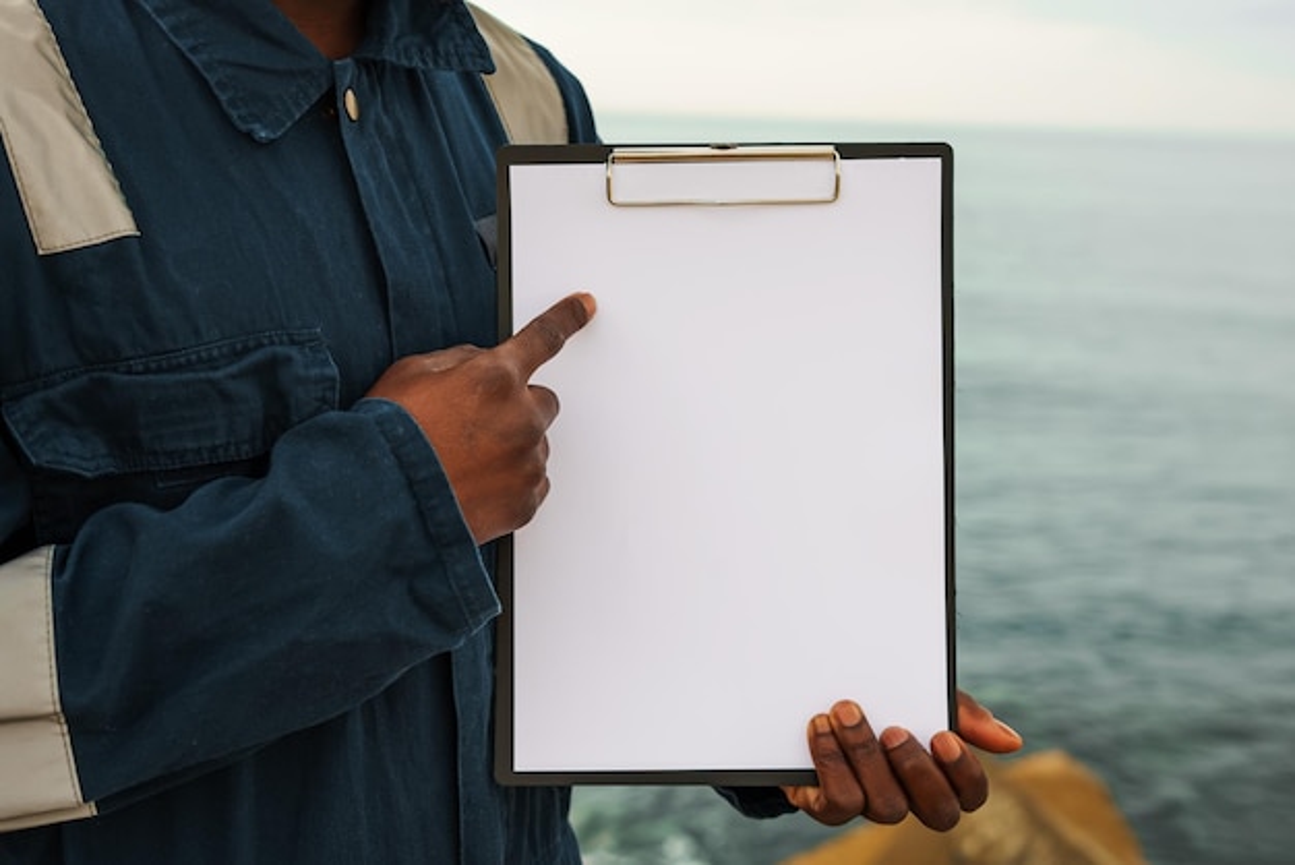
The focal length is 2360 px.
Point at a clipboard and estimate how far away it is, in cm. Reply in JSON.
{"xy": [731, 460], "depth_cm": 119.4}
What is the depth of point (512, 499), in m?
1.120
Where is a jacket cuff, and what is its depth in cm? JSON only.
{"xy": [437, 508], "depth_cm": 108.4}
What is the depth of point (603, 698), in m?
1.197
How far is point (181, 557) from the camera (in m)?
1.049
